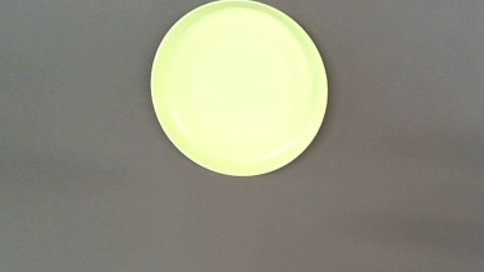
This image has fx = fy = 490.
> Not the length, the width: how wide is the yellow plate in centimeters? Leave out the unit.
18.7
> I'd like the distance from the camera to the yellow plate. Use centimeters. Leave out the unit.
52.5
